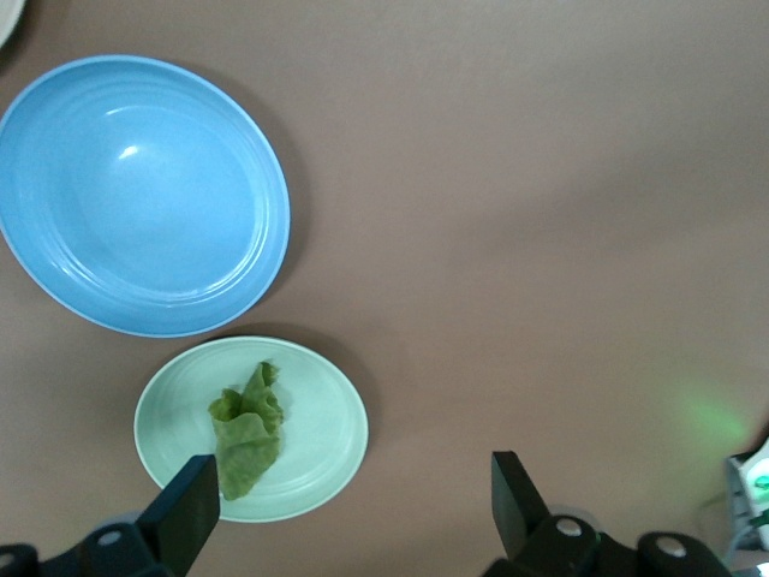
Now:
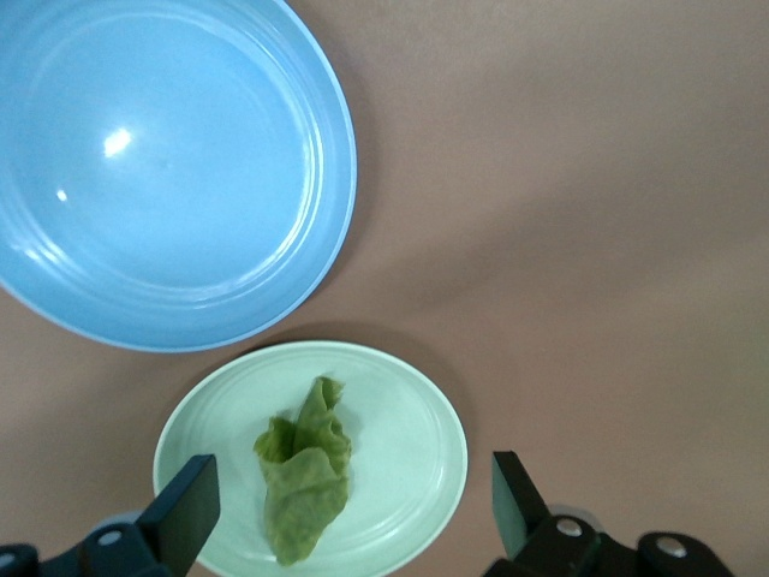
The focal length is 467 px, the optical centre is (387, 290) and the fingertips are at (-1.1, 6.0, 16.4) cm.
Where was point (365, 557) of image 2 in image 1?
[290, 499]
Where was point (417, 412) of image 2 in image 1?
[334, 395]
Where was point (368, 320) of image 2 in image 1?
[300, 324]
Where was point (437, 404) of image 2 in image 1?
[349, 391]
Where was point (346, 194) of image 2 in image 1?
[282, 235]
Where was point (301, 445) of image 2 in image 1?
[244, 410]
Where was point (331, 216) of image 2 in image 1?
[272, 249]
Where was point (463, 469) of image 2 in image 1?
[364, 441]
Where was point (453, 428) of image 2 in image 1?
[359, 410]
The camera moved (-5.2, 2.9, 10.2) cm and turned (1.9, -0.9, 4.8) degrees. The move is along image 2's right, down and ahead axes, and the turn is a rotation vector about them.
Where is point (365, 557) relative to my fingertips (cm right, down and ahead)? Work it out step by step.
Match in image 1: (290, 499)
Lens distortion: small
Corrected for the turn = (290, 499) rotated by (-1.9, 0.9, -4.8) degrees = (315, 524)
Parallax in x = 315 - 365 = -50 px
Pixels from centre = 315 - 387 = -72 px
Depth = (focal length × move right - pixels from centre × move ahead) / parallax = (467 × (-5.2) - (-72) × 10.2) / (-50) = (-2428.4 - (-734.4)) / (-50) = -1694 / (-50) = 33.9 cm
Right of the camera ≈ -1.6 cm
Down from the camera ≈ 19.5 cm
Offset = (right, down, depth) - fingertips = (-1.6, 19.5, 33.9) - (-1.1, 6.0, 16.4) = (-0.5, 13.5, 17.5) cm
Would closing now pinch that exact spot? no
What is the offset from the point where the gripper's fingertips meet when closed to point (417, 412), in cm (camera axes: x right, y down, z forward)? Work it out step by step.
Match in image 1: (334, 395)
Lens distortion: small
Corrected for the turn = (334, 395) rotated by (-1.9, 0.9, -4.8) degrees = (351, 415)
Parallax in x = 351 - 417 = -66 px
Pixels from centre = 351 - 387 = -36 px
Depth = (focal length × move right - pixels from centre × move ahead) / parallax = (467 × (-5.2) - (-36) × 10.2) / (-66) = (-2428.4 - (-367.2)) / (-66) = -2061.2 / (-66) = 31.2 cm
Right of the camera = (x - centre x) × depth / focal length = (417 - 387) × 31.2 / 467 = 2.0 cm
Down from the camera = (y - centre y) × depth / focal length = (412 - 290) × 31.2 / 467 = 8.2 cm
Offset = (right, down, depth) - fingertips = (2.0, 8.2, 31.2) - (-1.1, 6.0, 16.4) = (3.1, 2.2, 14.8) cm
Would closing now pinch that exact spot? no
